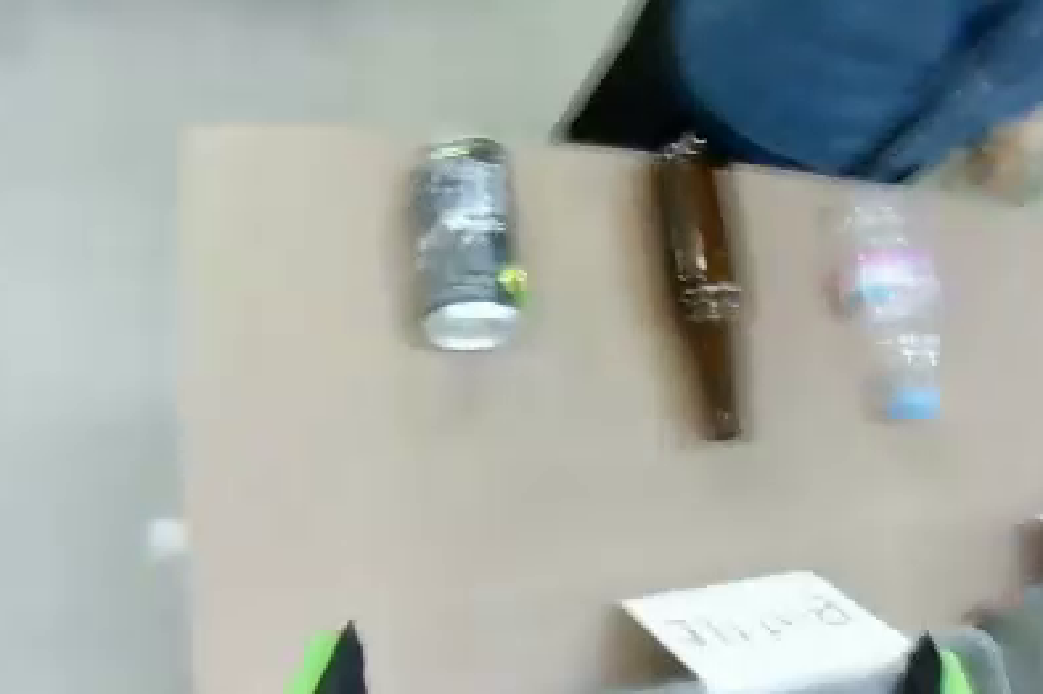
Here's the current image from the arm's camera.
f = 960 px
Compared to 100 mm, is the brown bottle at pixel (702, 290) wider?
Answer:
Nope
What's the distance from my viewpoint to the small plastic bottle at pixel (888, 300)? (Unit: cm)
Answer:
About 64 cm
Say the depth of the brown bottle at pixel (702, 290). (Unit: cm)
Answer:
About 57 cm
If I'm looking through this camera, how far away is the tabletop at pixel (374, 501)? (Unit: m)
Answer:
About 0.50 m
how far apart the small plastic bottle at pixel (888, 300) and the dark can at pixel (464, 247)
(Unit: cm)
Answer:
About 31 cm
